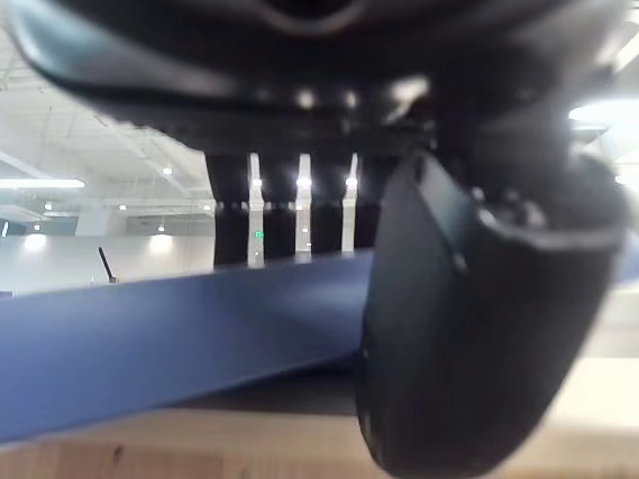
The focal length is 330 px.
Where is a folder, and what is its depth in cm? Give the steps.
Pixel: (147, 344)
Edges: (136, 281), (152, 407)
Apparent span = sqrt((152 - 136)**2 + (407 - 281)**2) = 127 px
True span ~ 2.6 cm
Depth = focal length * true span / apparent span = 330 * 2.6 / 127 = 6.8 cm
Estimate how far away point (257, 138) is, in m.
0.06
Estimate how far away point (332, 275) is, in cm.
8.4
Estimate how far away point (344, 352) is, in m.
0.07
